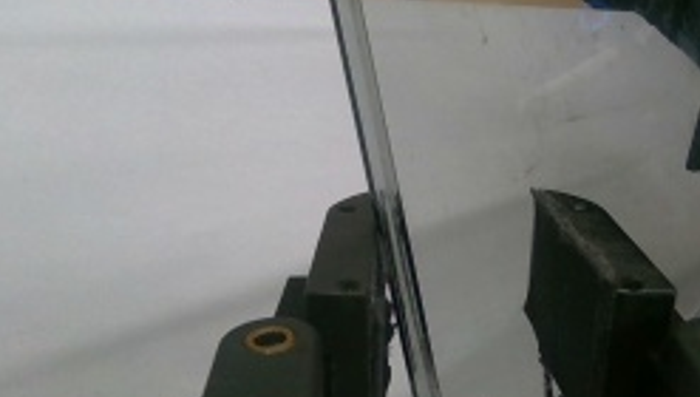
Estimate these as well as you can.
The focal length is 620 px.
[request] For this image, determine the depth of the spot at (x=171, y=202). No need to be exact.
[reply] 18cm.
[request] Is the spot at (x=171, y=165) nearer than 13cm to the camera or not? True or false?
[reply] False.
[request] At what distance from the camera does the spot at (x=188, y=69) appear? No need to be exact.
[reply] 22cm.
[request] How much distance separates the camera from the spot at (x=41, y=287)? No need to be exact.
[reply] 14cm.
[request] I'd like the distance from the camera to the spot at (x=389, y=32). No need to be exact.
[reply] 10cm.
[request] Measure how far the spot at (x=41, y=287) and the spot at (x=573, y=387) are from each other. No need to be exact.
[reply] 12cm.
